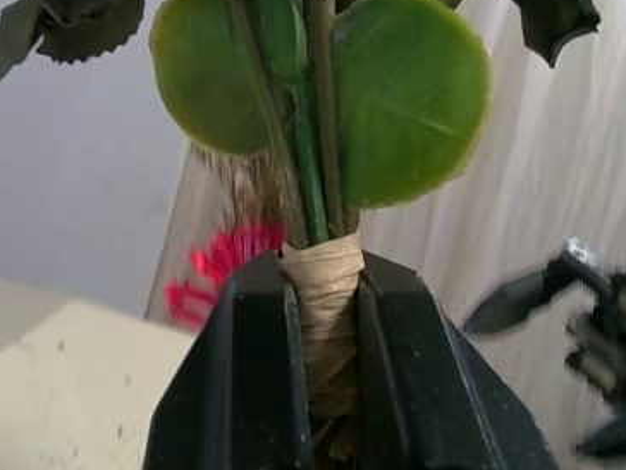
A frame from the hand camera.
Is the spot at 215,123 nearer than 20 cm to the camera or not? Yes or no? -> yes
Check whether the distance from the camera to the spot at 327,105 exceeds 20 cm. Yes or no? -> no
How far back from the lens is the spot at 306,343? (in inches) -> around 3.4 in
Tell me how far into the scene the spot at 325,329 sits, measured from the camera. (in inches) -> around 3.4 in
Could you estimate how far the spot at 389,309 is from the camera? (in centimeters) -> around 8.1 cm
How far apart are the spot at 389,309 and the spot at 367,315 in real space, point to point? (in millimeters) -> around 3 mm
